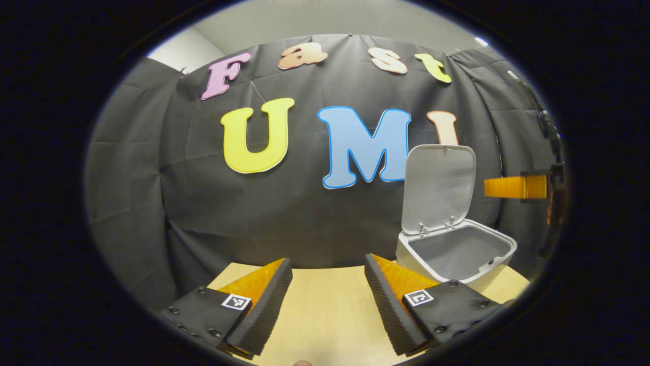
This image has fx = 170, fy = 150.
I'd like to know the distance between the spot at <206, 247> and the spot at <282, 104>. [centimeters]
approx. 87.0 cm

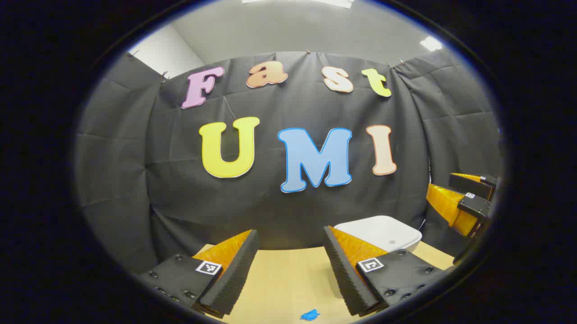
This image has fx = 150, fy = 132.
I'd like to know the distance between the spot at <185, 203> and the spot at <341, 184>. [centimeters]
approx. 89.6 cm

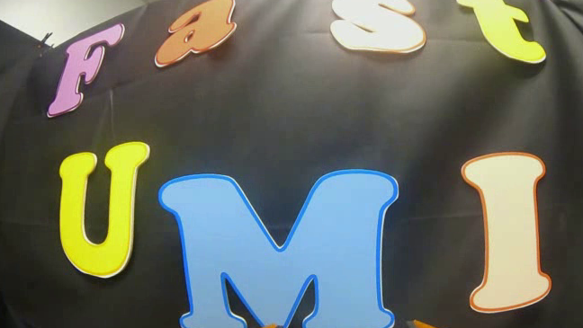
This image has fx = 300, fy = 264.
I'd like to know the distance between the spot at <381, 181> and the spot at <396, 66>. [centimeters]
approx. 23.5 cm

